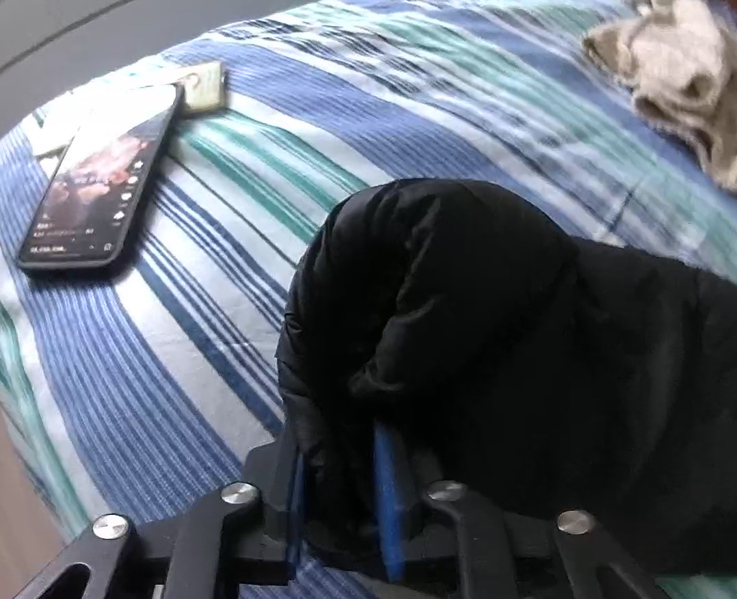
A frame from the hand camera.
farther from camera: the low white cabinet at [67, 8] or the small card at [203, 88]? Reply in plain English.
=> The low white cabinet is farther.
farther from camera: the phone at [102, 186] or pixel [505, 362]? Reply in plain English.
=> The phone at [102, 186] is farther.
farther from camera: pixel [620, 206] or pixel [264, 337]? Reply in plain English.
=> Pixel [620, 206] is farther.
